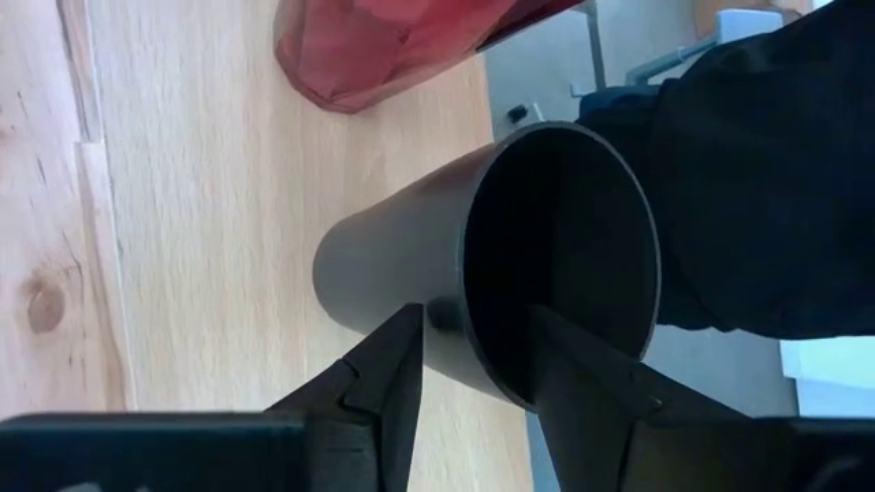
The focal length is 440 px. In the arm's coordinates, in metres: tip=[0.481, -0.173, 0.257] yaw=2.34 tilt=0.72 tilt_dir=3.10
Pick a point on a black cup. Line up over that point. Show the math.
Black cup: pixel (409, 267)
Spot straight below the gripper: (343, 317)
Error right in the image ≈ -0.014 m, after correcting for the viewing angle (in raw pixels, the point is right of the landing spot)
Error up in the image ≈ 0.015 m
Image right, in the arm's axes = (cos(yaw), sin(yaw)) = (cos(2.34), sin(2.34)) = (-0.696, 0.718)
Image up, in the arm's axes = (-sin(yaw), cos(yaw)) = (-0.718, -0.696)
Move = error right × image right + error up × image up = -0.014 × (-0.696, 0.718) + 0.015 × (-0.718, -0.696) = (-0.001, -0.020) m
Goal = tip + move = (0.481, -0.173) + (-0.001, -0.020) = (0.480, -0.193) m
Length of the move = √((-0.001)² + (-0.020)²) = 0.02002 m
Lined up before moving (within 0.02 m)? 0.02002 ≥ 0.02, so no
